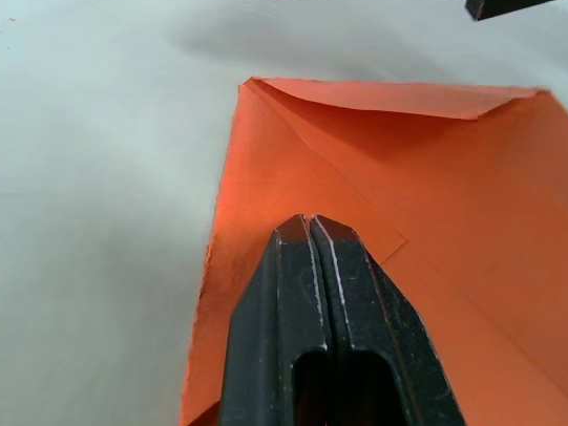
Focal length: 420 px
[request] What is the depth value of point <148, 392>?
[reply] 8.0 cm.
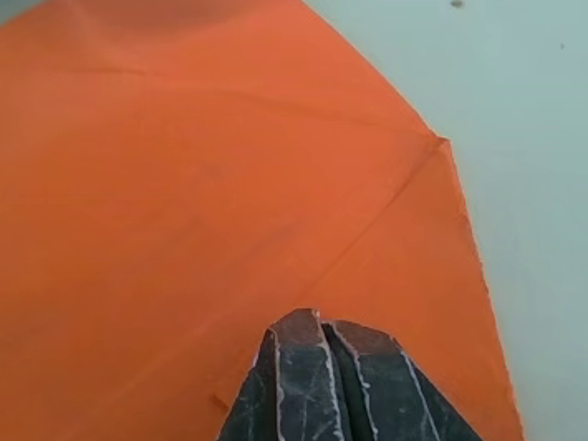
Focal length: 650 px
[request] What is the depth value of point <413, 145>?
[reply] 13.9 cm.
